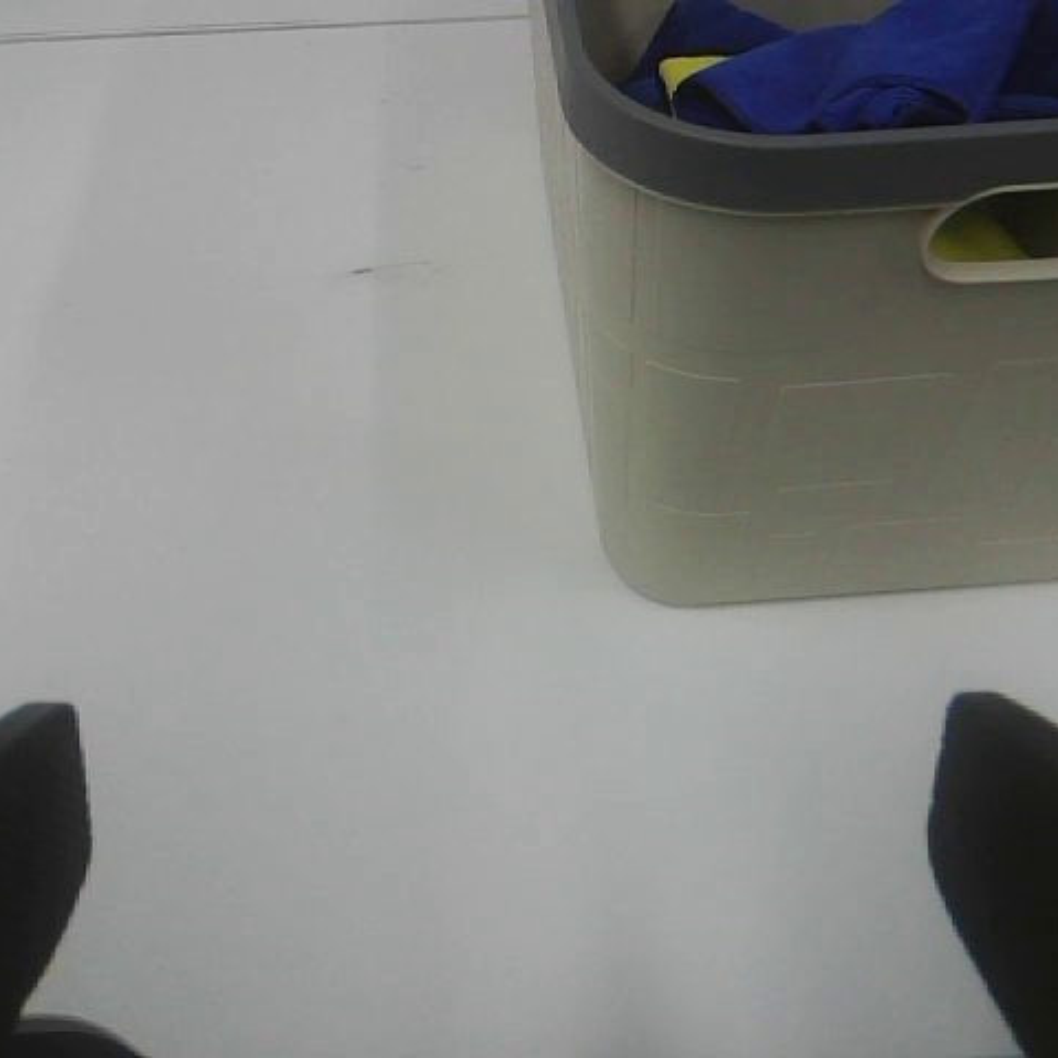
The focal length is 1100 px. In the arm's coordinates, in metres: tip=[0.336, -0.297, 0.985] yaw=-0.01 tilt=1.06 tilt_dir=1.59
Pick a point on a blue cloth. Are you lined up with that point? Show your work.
Blue cloth: at (880, 54)
Where the gripper would land if lowered straight down: below the picture
Gap right in the picture ≈ 0.142 m
Gap up in the picture ≈ 0.339 m
Picture right, in the arm's axes = (cos(yaw), sin(yaw)) = (cos(-0.01), sin(-0.01)) = (1.000, -0.010)
Picture up, in the arm's axes = (-sin(yaw), cos(yaw)) = (0.010, 1.000)
Move = gap right × picture right + gap up × picture up = 0.142 × (1.000, -0.010) + 0.339 × (0.010, 1.000) = (0.145, 0.338) m
Target = tip + move = (0.336, -0.297) + (0.145, 0.338) = (0.481, 0.041) m
Distance to move = √(0.145² + 0.338²) = 0.368 m
Lined up (within 0.02 m)? 0.368 ≥ 0.02, so no
